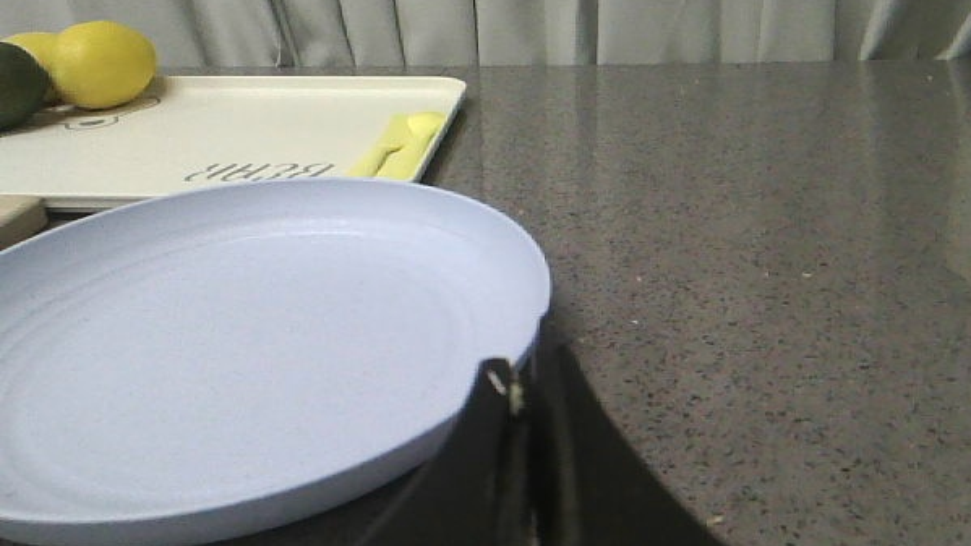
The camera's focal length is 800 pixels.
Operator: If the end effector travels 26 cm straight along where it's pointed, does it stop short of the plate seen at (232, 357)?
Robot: No
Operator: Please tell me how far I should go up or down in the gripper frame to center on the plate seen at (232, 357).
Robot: 9.0 cm down
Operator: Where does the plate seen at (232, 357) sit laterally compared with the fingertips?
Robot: 10.9 cm to the left
